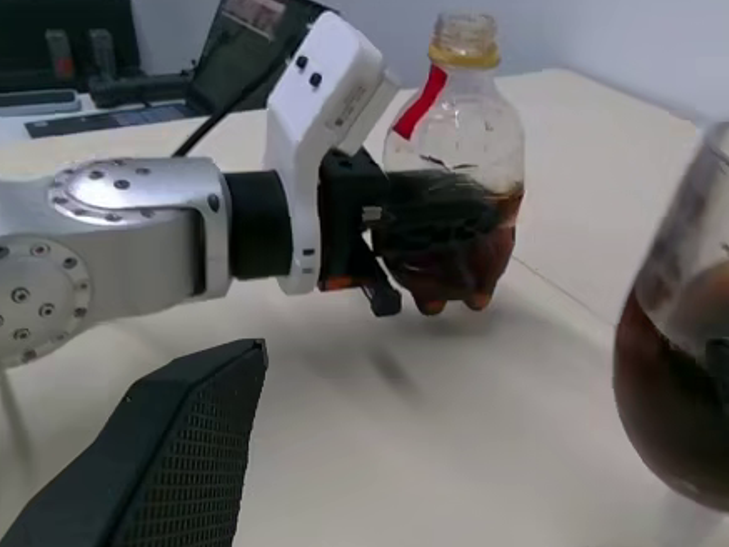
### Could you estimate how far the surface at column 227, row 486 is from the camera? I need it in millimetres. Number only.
85

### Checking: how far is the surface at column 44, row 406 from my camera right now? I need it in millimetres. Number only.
303

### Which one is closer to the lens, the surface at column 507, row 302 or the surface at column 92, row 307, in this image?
surface at column 92, row 307

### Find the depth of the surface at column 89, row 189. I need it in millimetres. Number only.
266

